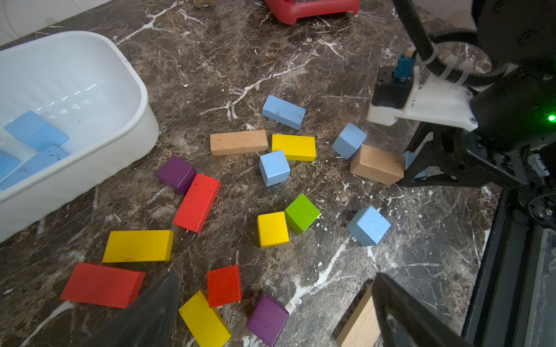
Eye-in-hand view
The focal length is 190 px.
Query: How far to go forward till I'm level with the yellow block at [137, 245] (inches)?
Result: 3.4 inches.
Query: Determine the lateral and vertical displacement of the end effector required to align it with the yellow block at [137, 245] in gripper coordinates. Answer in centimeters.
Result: Left by 14.3 centimeters, down by 6.5 centimeters.
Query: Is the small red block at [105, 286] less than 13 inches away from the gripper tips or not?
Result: Yes.
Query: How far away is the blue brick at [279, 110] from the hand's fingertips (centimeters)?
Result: 23.3 centimeters.
